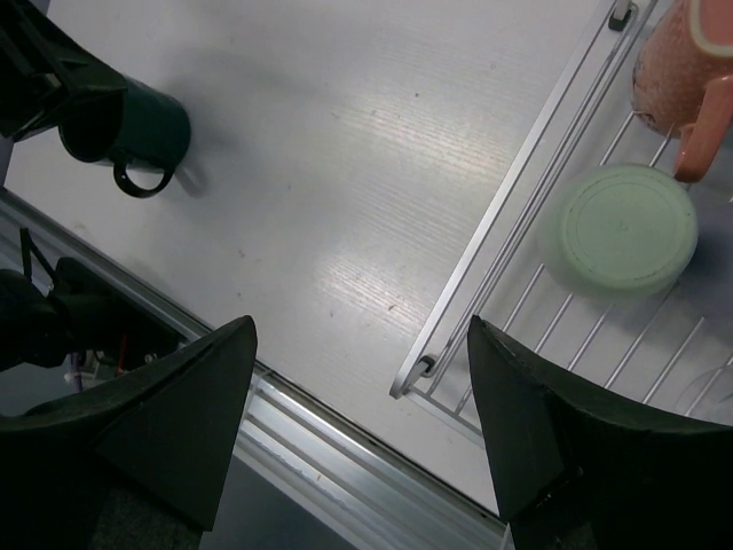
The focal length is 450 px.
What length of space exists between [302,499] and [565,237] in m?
0.360

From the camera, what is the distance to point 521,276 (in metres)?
0.348

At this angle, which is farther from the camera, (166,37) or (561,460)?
(166,37)

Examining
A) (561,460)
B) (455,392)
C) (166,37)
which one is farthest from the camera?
(166,37)

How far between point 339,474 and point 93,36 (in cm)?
55.7

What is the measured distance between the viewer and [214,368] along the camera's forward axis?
11.3 cm

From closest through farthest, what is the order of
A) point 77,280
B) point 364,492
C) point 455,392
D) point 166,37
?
point 455,392
point 364,492
point 166,37
point 77,280

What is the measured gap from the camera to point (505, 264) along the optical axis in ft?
1.122

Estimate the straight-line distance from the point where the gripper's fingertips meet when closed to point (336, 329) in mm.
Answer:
265

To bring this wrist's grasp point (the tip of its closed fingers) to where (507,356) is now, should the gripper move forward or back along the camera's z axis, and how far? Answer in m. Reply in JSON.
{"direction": "back", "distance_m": 0.043}

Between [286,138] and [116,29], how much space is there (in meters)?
0.269

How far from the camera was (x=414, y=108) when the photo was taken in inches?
14.84

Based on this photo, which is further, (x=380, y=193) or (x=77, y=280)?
(x=77, y=280)

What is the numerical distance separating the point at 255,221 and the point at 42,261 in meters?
0.289

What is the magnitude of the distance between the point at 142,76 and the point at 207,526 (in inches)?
20.41

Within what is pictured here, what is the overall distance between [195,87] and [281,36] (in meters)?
0.110

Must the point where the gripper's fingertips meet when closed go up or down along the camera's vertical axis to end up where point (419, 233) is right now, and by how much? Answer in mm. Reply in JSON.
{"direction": "up", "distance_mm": 51}

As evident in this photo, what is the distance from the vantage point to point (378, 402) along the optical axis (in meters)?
0.397

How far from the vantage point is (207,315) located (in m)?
0.466

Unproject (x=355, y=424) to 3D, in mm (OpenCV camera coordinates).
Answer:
(-18, 137, 406)

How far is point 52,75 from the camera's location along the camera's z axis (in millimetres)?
311

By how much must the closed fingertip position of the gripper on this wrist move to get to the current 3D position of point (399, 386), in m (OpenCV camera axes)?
(0.020, 0.054, 0.138)

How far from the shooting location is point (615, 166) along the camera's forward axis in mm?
190

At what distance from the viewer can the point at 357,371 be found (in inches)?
15.88

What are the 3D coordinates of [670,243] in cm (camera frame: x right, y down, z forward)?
(11.9, -1.2, 18.0)

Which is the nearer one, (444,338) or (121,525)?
(121,525)

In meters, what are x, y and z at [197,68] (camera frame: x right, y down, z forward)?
(-0.184, -0.211, 0.462)
